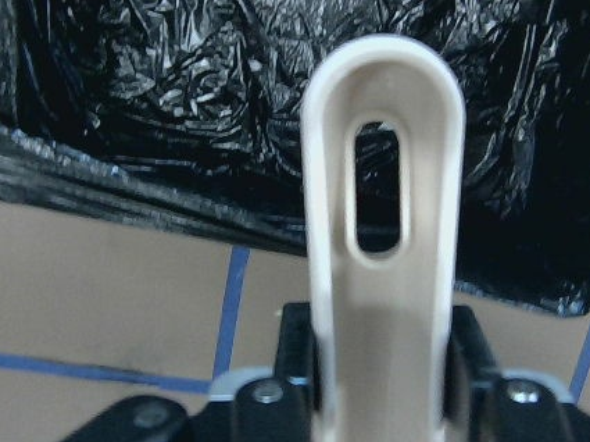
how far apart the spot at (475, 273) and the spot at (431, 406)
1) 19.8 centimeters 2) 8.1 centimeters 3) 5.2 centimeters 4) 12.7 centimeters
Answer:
1
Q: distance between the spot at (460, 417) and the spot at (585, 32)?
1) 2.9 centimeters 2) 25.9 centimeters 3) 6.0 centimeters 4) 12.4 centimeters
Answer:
2
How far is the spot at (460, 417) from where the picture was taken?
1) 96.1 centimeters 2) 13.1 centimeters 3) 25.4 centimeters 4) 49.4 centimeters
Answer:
2
